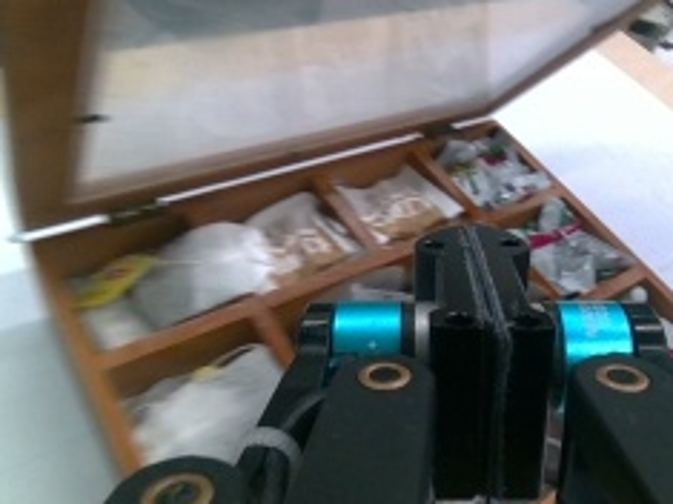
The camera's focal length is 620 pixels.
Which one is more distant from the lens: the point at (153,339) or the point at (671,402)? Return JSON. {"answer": "point at (153,339)"}
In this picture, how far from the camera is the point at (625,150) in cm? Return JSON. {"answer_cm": 48.0}
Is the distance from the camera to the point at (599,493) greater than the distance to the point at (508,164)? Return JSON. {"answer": false}
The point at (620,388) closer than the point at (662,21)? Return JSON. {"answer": true}
